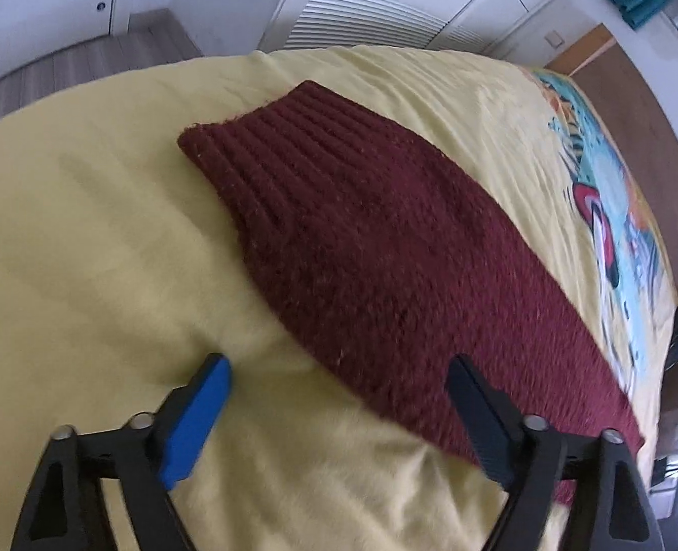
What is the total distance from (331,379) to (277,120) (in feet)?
0.485

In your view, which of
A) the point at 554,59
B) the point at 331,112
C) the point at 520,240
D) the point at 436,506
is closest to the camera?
the point at 436,506

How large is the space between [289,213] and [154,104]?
115mm

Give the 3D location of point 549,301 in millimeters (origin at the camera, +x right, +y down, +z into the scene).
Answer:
(176, 22, 216)

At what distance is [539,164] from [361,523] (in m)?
0.442

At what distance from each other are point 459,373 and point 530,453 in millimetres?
46

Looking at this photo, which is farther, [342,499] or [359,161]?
[359,161]

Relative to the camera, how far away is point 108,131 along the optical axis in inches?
4.80

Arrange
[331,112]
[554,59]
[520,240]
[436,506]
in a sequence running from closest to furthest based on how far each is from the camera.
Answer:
[436,506] < [331,112] < [520,240] < [554,59]

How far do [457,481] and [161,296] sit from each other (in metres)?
0.178

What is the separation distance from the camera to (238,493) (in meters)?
0.097

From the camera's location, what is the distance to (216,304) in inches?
4.74

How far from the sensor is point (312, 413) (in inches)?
4.80

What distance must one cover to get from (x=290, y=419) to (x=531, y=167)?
1.248 ft

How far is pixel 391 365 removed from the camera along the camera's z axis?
0.135m

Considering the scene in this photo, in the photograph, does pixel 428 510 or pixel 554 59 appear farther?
pixel 554 59

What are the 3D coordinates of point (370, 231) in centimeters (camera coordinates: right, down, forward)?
(1.6, -2.2, 15.3)

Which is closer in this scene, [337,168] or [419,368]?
[419,368]

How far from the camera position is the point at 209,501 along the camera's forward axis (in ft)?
0.296

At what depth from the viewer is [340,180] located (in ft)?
0.524

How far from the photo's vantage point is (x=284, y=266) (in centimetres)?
13.3

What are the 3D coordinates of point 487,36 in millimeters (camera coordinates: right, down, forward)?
(665, -1057, 954)

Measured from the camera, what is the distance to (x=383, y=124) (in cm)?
19.7
